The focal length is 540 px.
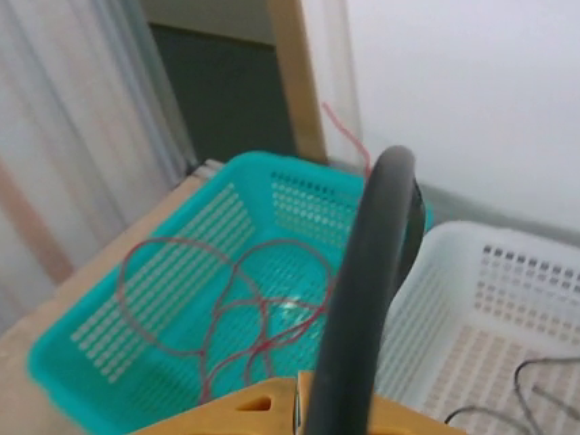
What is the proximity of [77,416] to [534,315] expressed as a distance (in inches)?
16.58

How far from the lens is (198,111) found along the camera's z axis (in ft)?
8.668

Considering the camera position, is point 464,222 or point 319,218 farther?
point 319,218

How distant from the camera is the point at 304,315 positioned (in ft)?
1.954

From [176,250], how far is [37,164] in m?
0.251

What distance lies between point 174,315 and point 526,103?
44.0cm

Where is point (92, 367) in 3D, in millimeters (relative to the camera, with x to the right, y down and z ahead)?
(-199, 152, 541)

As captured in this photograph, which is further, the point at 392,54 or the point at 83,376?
the point at 392,54

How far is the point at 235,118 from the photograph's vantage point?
2538 millimetres

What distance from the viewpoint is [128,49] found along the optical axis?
0.728 m

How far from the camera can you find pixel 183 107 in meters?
2.684

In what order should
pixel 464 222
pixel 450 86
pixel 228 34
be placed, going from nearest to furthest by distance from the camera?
pixel 464 222, pixel 450 86, pixel 228 34

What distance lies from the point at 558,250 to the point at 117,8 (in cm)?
59.4

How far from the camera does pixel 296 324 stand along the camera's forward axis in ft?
1.931

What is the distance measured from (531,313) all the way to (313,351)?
21.9 cm

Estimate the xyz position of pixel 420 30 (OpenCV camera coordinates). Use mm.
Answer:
(135, -194, 546)

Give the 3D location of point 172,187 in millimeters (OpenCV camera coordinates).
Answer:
(-193, -49, 882)

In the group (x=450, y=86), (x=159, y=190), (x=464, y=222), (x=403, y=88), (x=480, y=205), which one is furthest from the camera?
(x=159, y=190)

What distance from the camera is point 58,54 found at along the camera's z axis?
671 mm

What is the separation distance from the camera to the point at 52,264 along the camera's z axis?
2.506ft

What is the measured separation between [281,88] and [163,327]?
214.4cm

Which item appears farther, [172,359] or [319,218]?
[319,218]

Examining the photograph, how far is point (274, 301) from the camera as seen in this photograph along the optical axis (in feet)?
2.017
